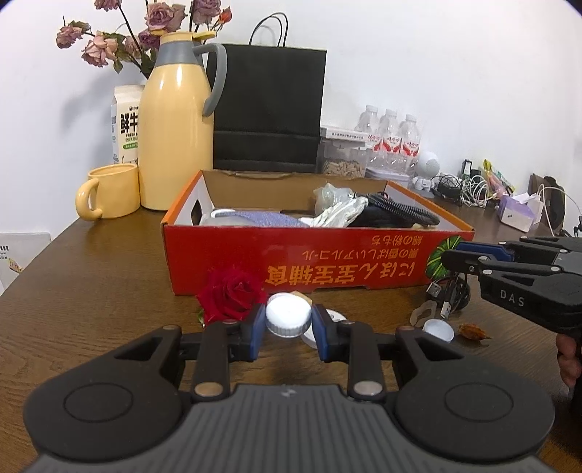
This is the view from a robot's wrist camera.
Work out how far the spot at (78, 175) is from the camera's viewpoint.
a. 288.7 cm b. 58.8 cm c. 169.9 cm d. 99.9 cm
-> b
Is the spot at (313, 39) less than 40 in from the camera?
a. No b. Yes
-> b
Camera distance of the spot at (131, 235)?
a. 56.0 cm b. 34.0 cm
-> b
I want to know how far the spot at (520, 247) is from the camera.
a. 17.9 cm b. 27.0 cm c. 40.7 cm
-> a
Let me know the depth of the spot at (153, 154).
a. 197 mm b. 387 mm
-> b
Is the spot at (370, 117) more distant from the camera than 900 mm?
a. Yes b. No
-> b
